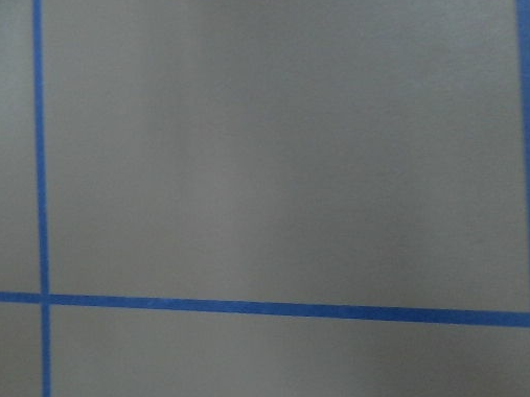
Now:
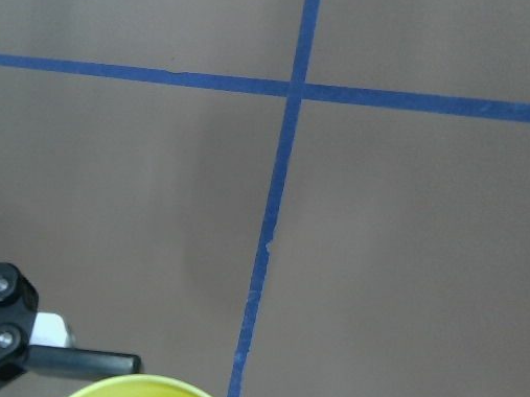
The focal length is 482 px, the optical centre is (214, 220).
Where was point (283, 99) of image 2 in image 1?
[38, 305]
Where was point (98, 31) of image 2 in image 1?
out of view
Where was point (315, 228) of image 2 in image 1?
[74, 393]
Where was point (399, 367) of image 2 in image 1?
out of view
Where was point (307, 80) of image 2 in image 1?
[50, 292]
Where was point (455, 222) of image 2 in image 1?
[151, 377]
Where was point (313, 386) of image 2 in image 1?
out of view
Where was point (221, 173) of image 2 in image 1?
[9, 362]
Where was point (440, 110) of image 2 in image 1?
[128, 305]
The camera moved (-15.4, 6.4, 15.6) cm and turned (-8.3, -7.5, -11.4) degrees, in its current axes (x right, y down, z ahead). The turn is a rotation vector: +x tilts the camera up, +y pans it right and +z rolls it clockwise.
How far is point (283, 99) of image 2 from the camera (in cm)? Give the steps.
Same point in image 1: (38, 305)
Lens distortion: small
With the camera's turn undone = (38, 305) rotated by (8.3, 7.5, 11.4) degrees = (102, 204)
Disparity in x = 102 − 283 = -181 px
Pixels from centre = 102 − 214 = -112 px
Depth = (focal length × move right − pixels from centre × move ahead) ÷ disparity = (482 × (-15.4) − (-112) × 15.6) ÷ (-181) = (-7422.8 − (-1747.2)) ÷ (-181) = -5675.6 ÷ (-181) = 31.4 cm
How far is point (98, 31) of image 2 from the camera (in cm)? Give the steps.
Same point in image 1: out of view, so can't triangulate
Depth ≈ 38.1 cm
